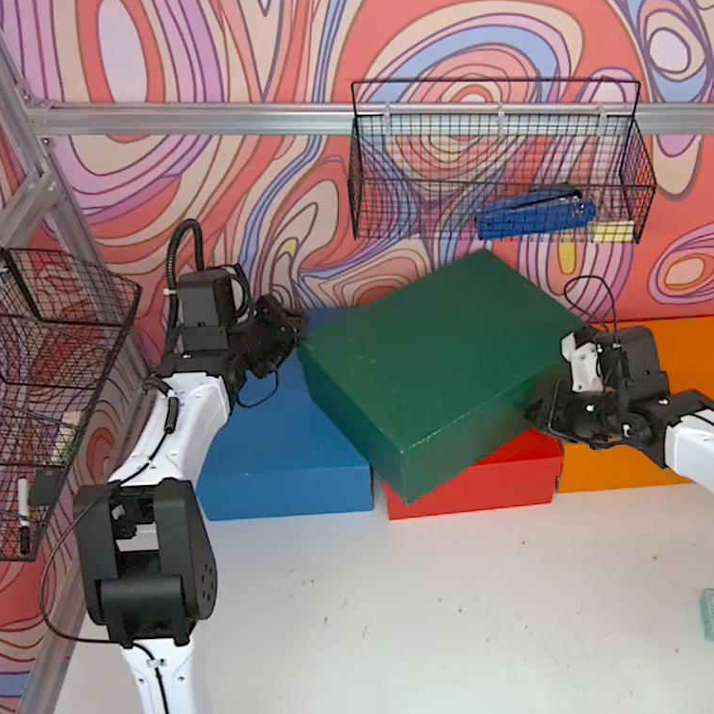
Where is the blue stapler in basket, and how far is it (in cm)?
(540, 212), 83.1 cm
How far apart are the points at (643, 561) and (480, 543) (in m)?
0.232
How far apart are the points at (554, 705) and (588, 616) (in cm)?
13.1
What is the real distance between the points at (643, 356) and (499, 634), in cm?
41.2
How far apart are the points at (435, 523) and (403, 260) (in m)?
0.418
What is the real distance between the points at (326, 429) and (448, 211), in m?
0.378
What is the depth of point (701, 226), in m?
1.060
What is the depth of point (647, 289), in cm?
115.9
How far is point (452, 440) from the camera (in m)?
0.837
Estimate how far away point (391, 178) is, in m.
1.009
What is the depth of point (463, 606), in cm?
94.9
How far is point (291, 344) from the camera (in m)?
0.904
